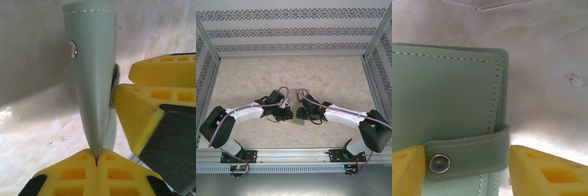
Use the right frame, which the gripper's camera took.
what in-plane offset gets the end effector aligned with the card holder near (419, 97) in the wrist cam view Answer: left by 2 cm, then up by 2 cm
